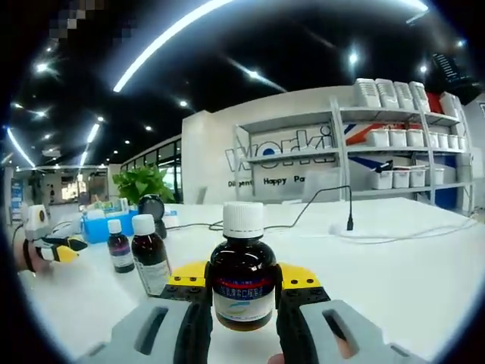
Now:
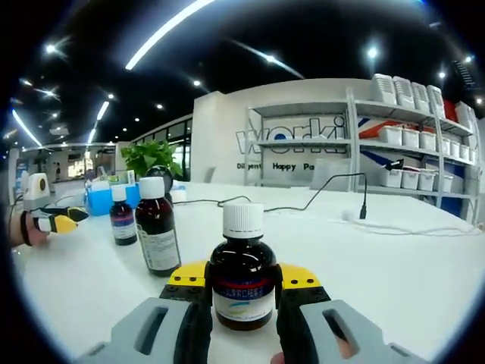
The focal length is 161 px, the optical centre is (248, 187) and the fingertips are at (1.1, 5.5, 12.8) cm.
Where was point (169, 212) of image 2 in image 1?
[161, 245]
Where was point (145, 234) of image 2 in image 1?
[142, 265]
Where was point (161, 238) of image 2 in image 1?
[156, 268]
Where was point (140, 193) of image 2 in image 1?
[134, 229]
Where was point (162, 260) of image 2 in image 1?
[159, 286]
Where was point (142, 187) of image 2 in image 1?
[134, 225]
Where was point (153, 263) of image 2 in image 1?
[151, 289]
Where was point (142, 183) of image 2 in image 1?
[135, 221]
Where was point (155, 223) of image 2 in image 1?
[149, 255]
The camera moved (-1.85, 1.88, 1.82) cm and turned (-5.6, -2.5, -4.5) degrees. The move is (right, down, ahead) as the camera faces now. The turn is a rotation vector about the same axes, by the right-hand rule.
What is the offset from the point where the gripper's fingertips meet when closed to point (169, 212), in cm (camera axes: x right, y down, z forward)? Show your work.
Same point in image 1: (161, 245)
Lens distortion: too large to triangulate
Depth ~ 15.9 cm
Right of the camera ~ -8.7 cm
Down from the camera ~ 2.8 cm
From the fingertips = (right, down, depth) - fingertips = (-8.7, 2.8, 15.9) - (1.1, 5.5, 12.8) = (-9.8, -2.7, 3.1) cm
Between the fingers? no
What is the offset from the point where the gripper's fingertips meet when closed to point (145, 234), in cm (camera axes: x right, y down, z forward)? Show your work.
Same point in image 1: (142, 265)
Lens distortion: too large to triangulate
Depth ~ 14.0 cm
Right of the camera ~ -11.0 cm
Down from the camera ~ 5.1 cm
From the fingertips = (right, down, depth) - fingertips = (-11.0, 5.1, 14.0) - (1.1, 5.5, 12.8) = (-12.1, -0.4, 1.2) cm
Between the fingers? no
